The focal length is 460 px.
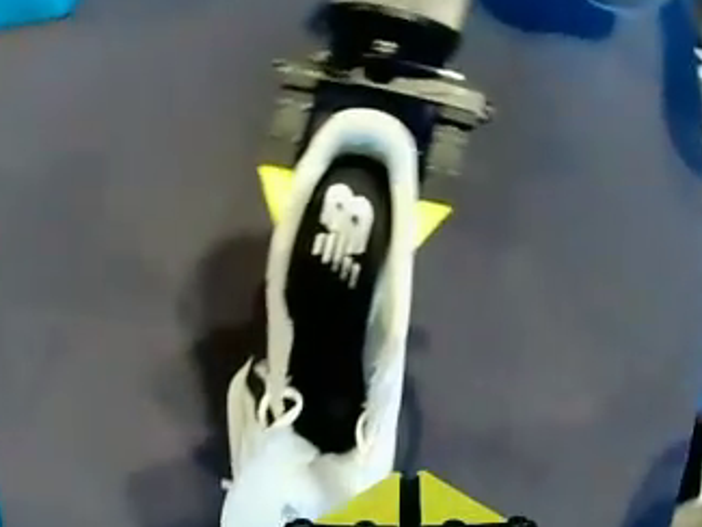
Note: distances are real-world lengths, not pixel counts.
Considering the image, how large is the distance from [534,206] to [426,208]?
0.120m

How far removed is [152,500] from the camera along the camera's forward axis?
28.6 centimetres

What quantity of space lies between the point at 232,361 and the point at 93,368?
4.31 inches

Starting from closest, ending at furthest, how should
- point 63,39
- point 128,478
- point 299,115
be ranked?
point 299,115 → point 128,478 → point 63,39

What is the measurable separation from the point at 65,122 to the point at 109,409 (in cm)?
22.6

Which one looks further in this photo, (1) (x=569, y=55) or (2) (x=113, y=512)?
(1) (x=569, y=55)

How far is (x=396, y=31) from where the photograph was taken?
195 mm

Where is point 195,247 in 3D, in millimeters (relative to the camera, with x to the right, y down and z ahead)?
(-109, -12, 308)

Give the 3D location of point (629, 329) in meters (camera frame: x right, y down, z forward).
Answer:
(0.234, 0.053, 0.332)

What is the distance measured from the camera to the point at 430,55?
21.6 cm

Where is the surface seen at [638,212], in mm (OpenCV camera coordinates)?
(250, -50, 344)

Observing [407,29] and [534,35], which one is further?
[534,35]

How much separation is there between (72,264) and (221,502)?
206 millimetres

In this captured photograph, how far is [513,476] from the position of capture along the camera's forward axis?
12.26 inches

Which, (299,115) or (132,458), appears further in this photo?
(132,458)

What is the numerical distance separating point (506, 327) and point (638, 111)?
25.2 cm

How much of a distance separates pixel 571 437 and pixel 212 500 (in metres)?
0.284

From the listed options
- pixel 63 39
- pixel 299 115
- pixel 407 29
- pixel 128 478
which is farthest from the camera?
pixel 63 39

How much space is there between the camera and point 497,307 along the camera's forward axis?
12.73 inches

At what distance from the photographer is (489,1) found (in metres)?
0.351

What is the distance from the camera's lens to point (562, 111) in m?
0.346

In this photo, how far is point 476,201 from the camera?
330mm

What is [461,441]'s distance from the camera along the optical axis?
31.1 cm
